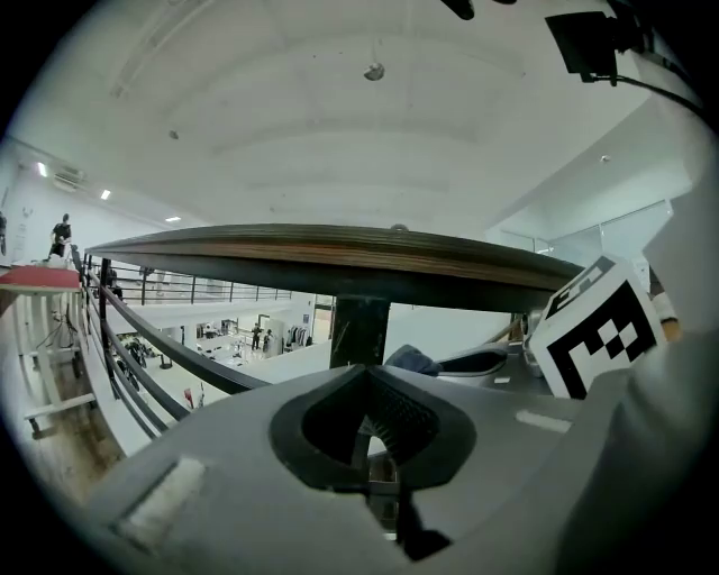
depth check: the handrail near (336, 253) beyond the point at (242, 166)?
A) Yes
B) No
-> B)
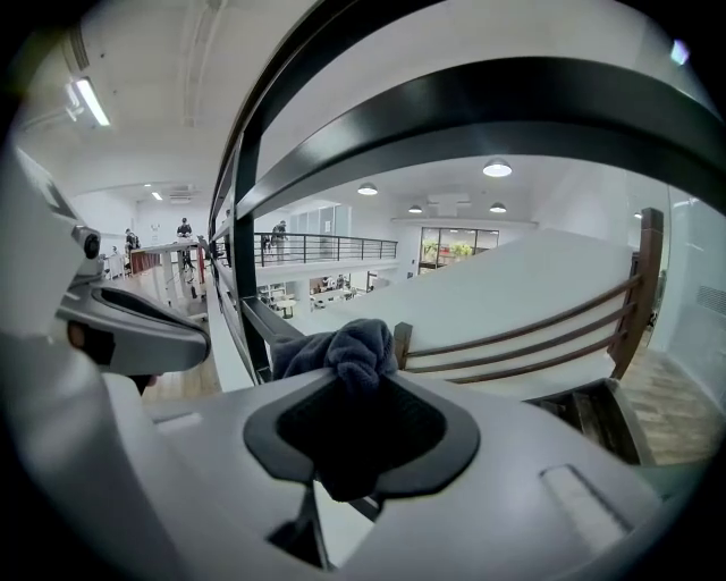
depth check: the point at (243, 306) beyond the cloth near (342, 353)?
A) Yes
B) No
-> A)
